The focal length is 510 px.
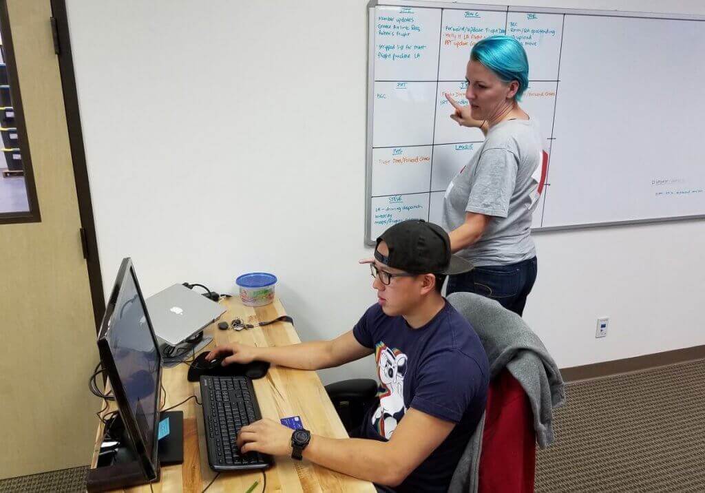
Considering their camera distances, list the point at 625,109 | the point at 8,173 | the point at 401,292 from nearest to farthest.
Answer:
the point at 401,292 < the point at 8,173 < the point at 625,109

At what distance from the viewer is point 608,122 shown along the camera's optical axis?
2.54 metres

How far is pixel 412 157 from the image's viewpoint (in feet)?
7.49

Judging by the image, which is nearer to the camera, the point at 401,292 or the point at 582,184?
the point at 401,292

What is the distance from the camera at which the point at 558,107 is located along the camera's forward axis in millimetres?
2436

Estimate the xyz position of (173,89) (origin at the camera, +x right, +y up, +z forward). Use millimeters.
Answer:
(-681, 595, 1936)

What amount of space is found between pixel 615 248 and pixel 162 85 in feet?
7.80

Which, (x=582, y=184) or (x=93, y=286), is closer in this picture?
(x=93, y=286)

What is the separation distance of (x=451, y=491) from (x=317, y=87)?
1564 millimetres

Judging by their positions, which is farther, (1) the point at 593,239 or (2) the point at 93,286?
(1) the point at 593,239

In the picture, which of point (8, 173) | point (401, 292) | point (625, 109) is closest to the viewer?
point (401, 292)

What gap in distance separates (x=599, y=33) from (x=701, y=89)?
2.35 ft

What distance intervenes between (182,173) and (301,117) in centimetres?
53

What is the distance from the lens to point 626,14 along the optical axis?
2.40 metres

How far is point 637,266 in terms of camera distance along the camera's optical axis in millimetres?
2840

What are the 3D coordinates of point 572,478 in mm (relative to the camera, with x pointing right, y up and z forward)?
(943, -993, 2184)

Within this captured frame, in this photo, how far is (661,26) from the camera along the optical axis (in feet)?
8.14

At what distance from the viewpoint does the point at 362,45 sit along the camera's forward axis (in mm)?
2100

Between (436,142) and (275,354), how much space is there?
1251 mm

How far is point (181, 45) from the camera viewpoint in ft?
6.25

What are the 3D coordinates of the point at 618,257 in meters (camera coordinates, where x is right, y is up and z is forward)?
(1.45, -0.06, 2.79)

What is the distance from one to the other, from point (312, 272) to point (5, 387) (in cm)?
132

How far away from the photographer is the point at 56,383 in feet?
6.89
